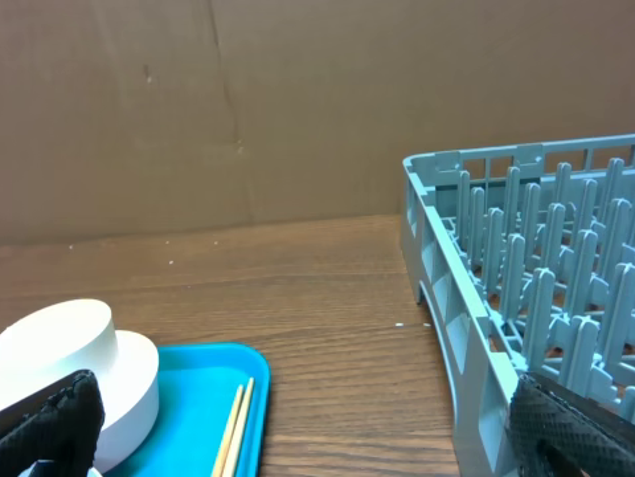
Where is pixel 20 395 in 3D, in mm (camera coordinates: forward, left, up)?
(263, 187, -99)

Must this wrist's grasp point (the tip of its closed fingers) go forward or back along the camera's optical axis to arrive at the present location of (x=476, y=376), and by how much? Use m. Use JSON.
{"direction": "forward", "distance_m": 0.143}

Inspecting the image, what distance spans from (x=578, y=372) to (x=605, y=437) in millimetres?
224

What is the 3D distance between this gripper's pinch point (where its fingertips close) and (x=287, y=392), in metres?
0.268

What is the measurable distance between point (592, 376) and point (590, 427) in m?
0.255

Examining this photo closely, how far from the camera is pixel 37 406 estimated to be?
7.3 cm

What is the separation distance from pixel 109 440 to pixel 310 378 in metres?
0.155

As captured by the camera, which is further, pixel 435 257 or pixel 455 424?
pixel 435 257

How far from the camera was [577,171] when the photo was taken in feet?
1.581

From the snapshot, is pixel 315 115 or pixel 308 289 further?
pixel 315 115

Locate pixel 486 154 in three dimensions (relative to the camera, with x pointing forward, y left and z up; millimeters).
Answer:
(494, -192, 96)

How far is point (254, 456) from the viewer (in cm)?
27.9

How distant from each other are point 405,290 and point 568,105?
344 mm

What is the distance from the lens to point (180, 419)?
0.327m

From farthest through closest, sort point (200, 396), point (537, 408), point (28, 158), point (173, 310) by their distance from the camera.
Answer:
point (28, 158), point (173, 310), point (200, 396), point (537, 408)

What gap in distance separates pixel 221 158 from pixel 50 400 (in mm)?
553

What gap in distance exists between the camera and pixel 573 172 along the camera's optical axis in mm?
481

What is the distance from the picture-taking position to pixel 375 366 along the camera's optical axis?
36.3cm

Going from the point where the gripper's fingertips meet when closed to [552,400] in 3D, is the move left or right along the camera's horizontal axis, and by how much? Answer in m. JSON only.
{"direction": "right", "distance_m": 0.047}

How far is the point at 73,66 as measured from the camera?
0.549m

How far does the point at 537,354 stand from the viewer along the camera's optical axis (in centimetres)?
31.4

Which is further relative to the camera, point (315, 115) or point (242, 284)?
point (315, 115)

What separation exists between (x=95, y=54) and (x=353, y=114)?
344 mm

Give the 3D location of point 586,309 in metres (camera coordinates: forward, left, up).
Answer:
(0.374, -0.231, -0.061)

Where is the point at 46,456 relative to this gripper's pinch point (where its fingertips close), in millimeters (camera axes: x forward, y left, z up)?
(-18, 46, -5)

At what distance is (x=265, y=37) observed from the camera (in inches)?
20.95

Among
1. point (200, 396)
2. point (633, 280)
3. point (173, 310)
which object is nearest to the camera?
point (633, 280)
